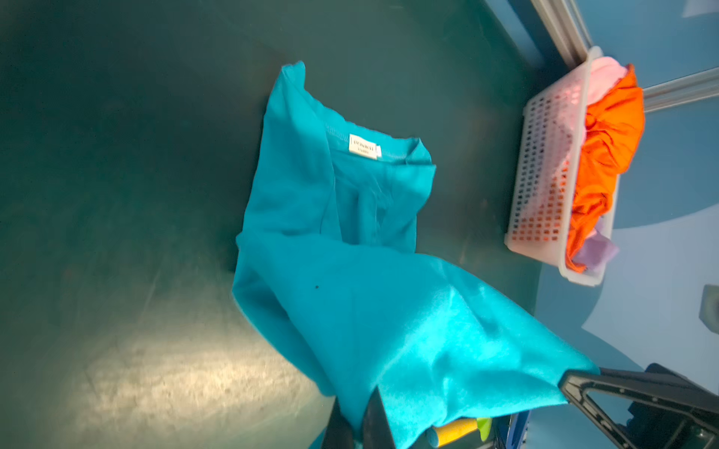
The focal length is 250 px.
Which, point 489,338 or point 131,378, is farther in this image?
point 131,378

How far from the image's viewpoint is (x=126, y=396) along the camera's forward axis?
18.6cm

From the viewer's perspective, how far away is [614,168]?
43.8 centimetres

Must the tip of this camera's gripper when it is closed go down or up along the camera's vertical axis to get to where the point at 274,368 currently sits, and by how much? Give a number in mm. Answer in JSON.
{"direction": "down", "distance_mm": 74}

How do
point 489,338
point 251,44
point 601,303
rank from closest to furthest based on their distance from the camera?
point 489,338 → point 251,44 → point 601,303

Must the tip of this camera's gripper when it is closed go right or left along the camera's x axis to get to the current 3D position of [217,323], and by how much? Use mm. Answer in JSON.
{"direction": "left", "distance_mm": 120}

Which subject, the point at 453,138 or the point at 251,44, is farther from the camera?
the point at 453,138

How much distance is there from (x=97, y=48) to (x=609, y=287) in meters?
0.81

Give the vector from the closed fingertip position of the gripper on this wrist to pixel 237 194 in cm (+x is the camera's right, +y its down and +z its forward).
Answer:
(-10.3, -8.2, 12.3)

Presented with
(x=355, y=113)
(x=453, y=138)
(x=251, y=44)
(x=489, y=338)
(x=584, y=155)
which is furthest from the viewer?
(x=584, y=155)

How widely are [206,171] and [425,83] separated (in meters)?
0.28

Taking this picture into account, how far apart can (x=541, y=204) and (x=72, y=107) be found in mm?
554

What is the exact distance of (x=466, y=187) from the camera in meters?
0.40

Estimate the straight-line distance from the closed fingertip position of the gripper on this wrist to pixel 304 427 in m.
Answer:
0.24

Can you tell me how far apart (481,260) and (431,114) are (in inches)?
9.87

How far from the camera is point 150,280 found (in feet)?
0.62

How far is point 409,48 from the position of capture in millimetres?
313

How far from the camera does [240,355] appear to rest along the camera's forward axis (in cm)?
22.9

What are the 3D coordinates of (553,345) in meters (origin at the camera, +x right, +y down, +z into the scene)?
(0.144, 0.077, 0.184)

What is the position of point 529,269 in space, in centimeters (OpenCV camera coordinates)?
(38.1, 7.5, 55.7)

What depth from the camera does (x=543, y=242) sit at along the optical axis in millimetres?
406

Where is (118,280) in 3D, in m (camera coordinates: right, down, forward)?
(-0.170, 0.032, 0.179)

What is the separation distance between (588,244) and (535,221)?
0.498 ft

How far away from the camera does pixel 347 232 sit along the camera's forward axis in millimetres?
270

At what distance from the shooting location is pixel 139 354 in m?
0.19

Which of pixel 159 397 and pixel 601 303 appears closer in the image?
pixel 159 397

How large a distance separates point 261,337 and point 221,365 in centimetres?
3.7
